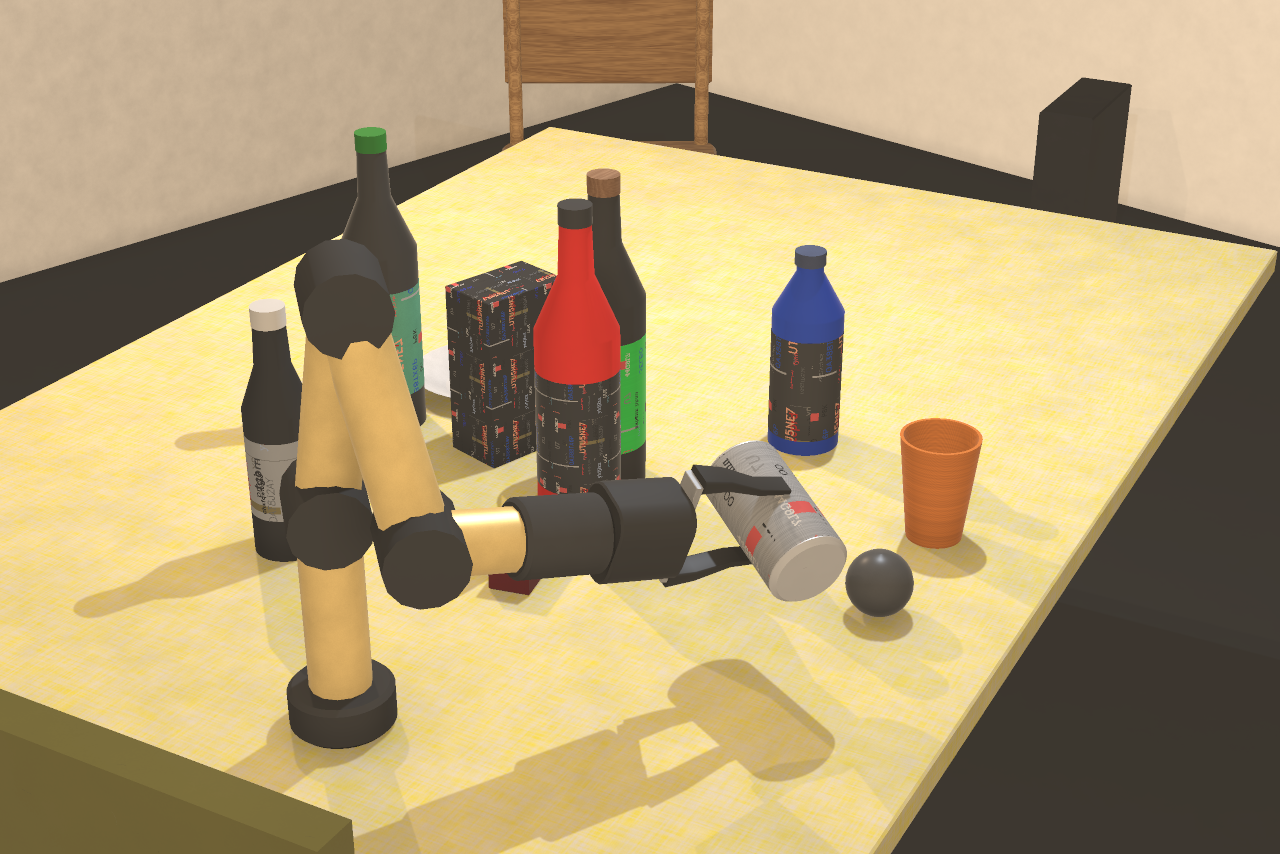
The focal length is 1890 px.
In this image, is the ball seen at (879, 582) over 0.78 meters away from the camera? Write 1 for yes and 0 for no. 1
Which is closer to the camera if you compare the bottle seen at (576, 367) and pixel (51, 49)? bottle seen at (576, 367)
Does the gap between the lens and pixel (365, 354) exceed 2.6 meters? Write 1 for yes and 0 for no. 0
